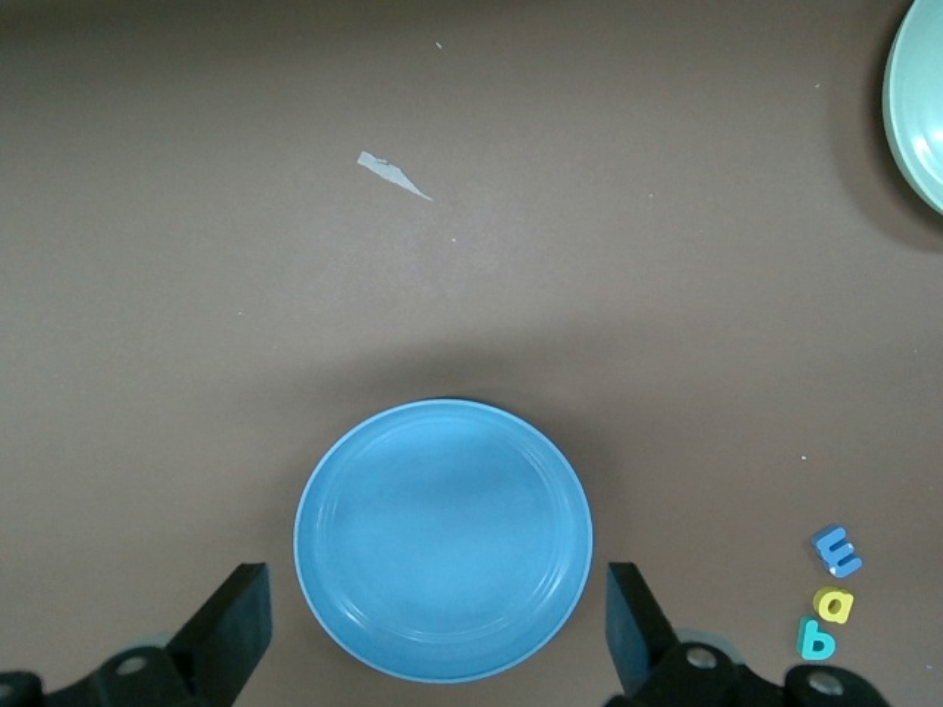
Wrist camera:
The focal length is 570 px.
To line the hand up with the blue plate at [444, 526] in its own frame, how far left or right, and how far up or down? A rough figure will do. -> left 0.01 m, then down 0.07 m
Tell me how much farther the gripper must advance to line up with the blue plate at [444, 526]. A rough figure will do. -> 0.23 m
